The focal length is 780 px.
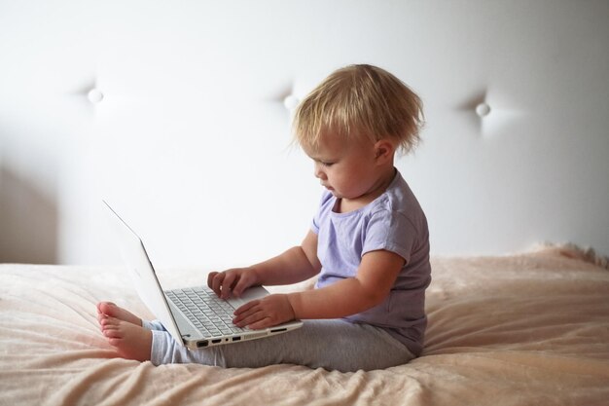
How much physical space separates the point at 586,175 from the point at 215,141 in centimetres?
95

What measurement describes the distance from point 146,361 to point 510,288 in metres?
0.87

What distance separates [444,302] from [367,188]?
0.40m

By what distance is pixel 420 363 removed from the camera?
1298mm

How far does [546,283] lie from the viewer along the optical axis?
1.73 m

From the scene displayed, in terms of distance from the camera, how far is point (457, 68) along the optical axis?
197 centimetres

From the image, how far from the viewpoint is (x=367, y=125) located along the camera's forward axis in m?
1.30

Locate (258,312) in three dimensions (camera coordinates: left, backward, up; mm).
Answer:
(73, -1234, -172)

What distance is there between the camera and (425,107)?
1.99 metres

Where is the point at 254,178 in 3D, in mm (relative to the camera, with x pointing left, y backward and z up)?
(127, -1980, 61)

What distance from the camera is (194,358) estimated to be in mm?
1224

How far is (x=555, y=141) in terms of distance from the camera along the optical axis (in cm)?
200

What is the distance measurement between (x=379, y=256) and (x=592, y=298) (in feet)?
2.08

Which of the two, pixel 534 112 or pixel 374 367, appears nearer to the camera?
pixel 374 367

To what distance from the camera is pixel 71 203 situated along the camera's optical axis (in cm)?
197

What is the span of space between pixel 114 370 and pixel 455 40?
1227mm

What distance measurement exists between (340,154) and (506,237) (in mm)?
882

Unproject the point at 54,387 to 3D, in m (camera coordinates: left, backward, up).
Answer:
(0.35, -1.08, -0.26)

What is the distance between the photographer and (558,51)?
77.5 inches

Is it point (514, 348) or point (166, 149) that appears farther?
point (166, 149)

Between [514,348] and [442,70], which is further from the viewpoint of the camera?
[442,70]
